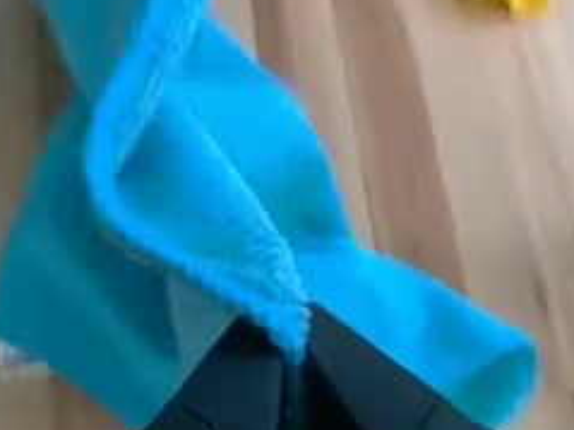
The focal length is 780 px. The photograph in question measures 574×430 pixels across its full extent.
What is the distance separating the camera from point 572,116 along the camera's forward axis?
43.0 centimetres

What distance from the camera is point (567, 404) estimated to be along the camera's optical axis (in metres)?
0.354

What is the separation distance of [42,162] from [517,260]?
22.1 centimetres

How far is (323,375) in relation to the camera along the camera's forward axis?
83 mm

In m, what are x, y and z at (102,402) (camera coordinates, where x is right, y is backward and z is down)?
(-0.063, -0.261, 0.064)

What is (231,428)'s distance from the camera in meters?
0.069

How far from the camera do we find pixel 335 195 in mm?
317

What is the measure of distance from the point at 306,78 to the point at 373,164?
50 mm

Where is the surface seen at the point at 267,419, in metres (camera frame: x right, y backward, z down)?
(-0.002, -0.071, 0.019)

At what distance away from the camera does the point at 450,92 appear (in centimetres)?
39.8

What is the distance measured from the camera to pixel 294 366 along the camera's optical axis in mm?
88

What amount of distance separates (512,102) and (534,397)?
154mm

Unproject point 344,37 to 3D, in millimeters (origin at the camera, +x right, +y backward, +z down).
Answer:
(27, -382, -87)

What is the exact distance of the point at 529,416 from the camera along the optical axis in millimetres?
343

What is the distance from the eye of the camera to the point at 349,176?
351 millimetres
